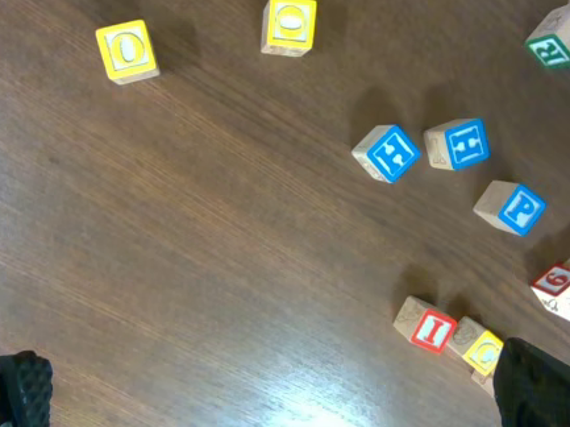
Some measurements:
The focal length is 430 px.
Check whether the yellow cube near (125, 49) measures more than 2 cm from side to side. yes
